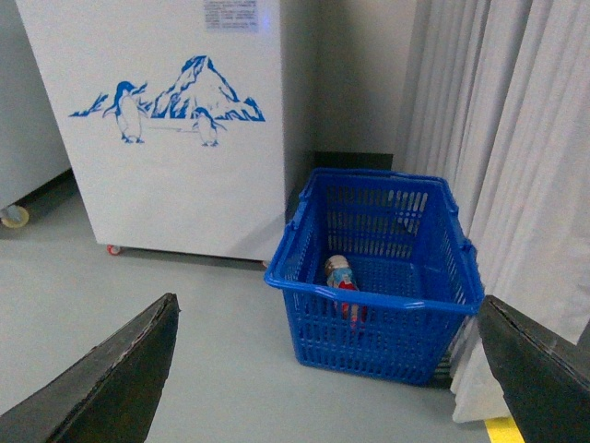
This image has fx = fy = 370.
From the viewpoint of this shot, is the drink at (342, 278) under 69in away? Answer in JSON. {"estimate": true}
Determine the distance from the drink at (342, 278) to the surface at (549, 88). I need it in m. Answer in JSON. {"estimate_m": 0.546}
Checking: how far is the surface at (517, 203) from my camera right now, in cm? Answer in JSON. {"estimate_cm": 45.1}
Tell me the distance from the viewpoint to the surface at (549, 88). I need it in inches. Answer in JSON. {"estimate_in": 15.5}
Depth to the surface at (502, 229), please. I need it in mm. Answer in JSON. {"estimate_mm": 501}
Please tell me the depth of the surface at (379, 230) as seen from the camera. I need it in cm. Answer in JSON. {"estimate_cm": 94.0}
